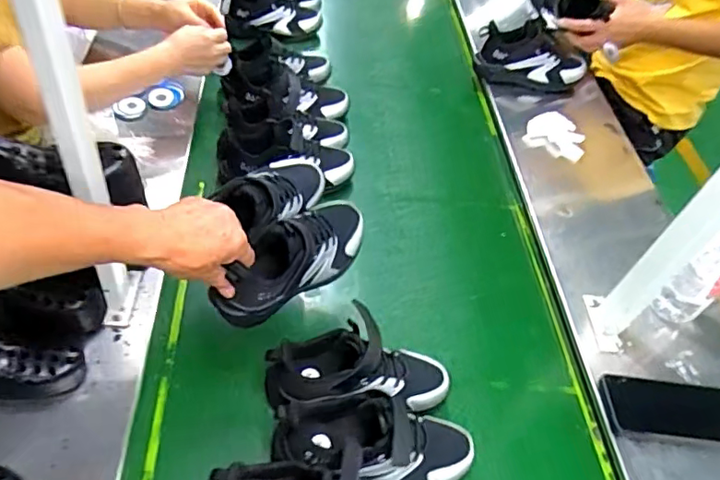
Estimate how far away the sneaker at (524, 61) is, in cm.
111.5
